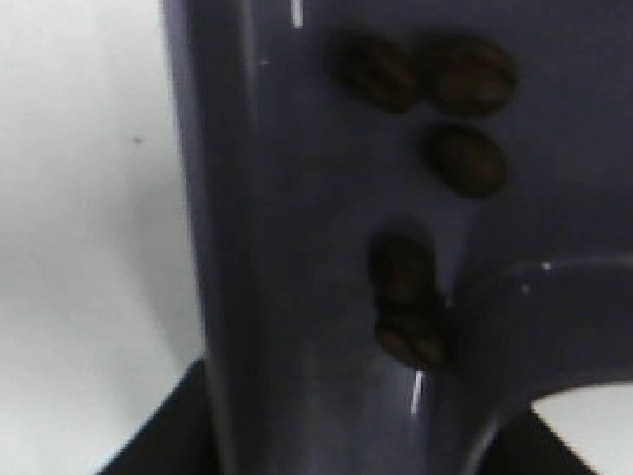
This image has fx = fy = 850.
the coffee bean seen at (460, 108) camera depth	97 millimetres.
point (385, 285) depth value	109 millimetres.
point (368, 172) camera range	104 millimetres.
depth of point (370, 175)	104 millimetres.
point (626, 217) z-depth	107 millimetres.
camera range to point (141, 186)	111 millimetres.
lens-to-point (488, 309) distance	111 millimetres.
